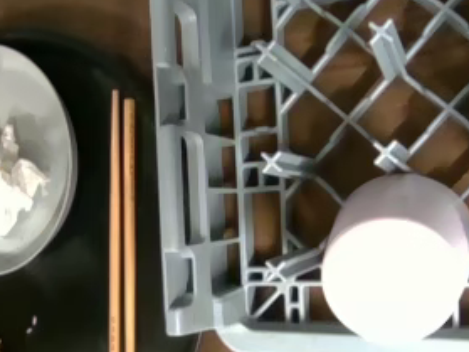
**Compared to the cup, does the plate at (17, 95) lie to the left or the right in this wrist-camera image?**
Left.

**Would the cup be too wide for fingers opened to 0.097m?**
No.

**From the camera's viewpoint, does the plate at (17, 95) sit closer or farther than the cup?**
Farther.

